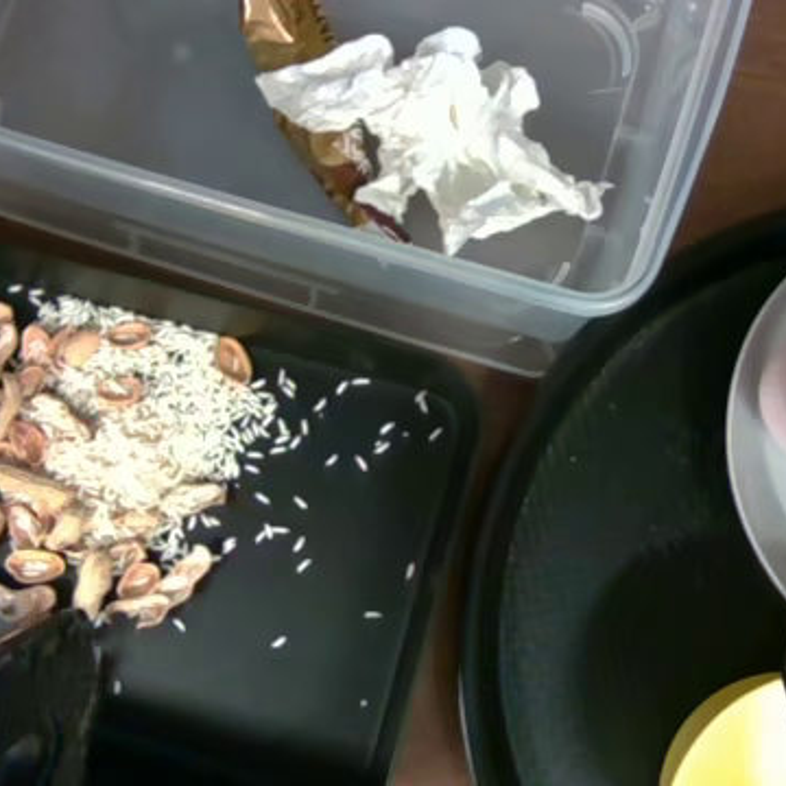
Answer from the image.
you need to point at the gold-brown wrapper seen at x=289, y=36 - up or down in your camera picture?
Up, as the camera sees it.

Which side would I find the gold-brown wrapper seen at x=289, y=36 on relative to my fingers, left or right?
I'm going with left.

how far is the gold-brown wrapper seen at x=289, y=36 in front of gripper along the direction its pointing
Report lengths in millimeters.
Approx. 268 mm.

